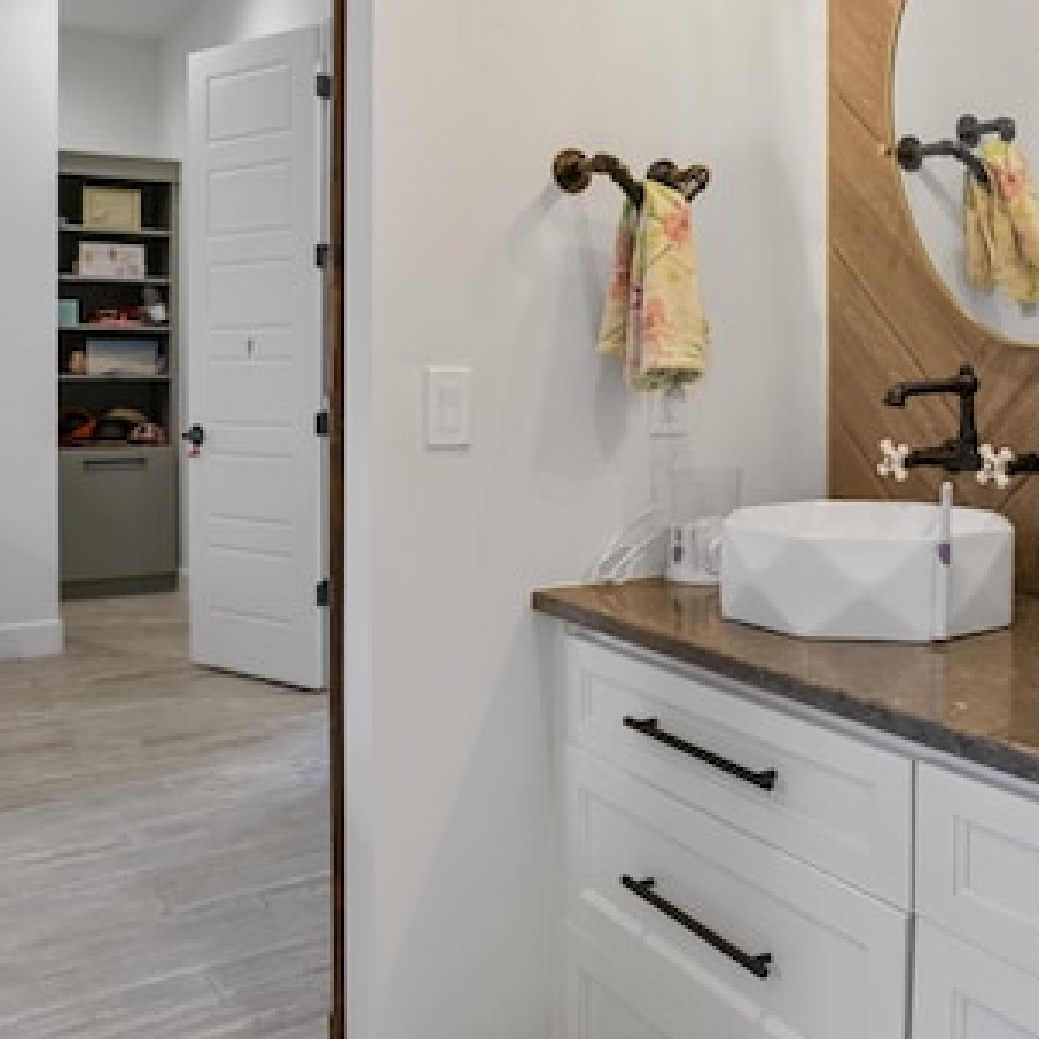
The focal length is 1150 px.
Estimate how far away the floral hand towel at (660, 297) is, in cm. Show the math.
Endpoints: (650, 179), (650, 390)
Actual size ~ 32.0 cm
Size in pixels = 390 - 179 = 211 px
Depth = focal length * actual size / size in pixels = 1150 * 32.0 / 211 = 174.4 cm
